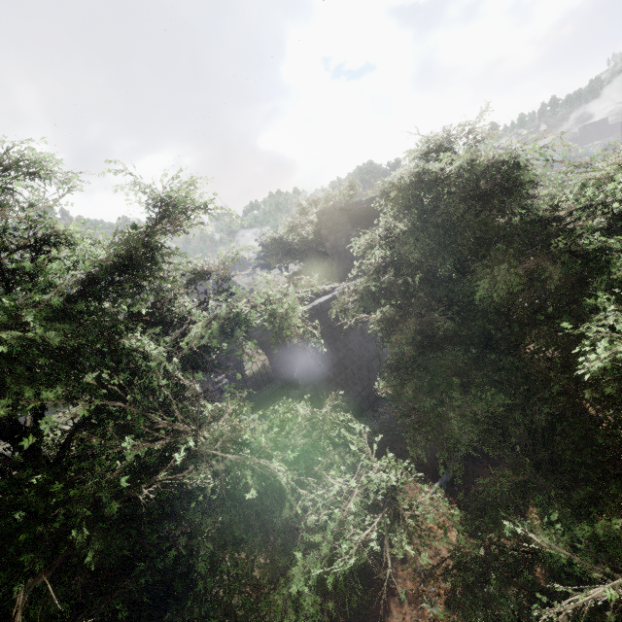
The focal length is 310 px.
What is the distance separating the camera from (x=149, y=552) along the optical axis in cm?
321

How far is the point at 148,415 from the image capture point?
2.65 m

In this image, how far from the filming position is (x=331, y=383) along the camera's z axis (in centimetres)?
1158

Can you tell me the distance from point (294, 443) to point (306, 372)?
6.79 m

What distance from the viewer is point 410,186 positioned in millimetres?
6312

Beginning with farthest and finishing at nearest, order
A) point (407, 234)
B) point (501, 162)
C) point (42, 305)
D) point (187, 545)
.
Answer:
point (407, 234) → point (501, 162) → point (187, 545) → point (42, 305)

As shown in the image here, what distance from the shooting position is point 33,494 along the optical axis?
342cm

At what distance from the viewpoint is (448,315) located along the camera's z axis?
530 cm

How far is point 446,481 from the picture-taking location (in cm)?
850

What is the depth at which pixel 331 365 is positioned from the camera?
1162 cm

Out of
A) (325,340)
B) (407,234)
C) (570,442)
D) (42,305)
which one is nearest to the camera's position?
(42,305)

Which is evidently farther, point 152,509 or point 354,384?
point 354,384

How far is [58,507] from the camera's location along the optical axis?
298 centimetres

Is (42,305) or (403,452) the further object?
(403,452)

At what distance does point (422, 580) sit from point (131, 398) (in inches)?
280

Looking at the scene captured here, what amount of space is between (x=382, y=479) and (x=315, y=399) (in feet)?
26.3

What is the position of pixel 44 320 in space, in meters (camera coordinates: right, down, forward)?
(-2.70, 0.09, 3.14)

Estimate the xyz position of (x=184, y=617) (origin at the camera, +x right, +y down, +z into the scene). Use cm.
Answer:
(-128, 310, 314)

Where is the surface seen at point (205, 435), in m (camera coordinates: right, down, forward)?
(-1.02, 1.20, 3.00)

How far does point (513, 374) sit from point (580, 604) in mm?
4349

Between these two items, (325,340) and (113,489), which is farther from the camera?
(325,340)

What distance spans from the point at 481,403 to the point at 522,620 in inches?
179

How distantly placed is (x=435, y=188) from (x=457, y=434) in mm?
4568
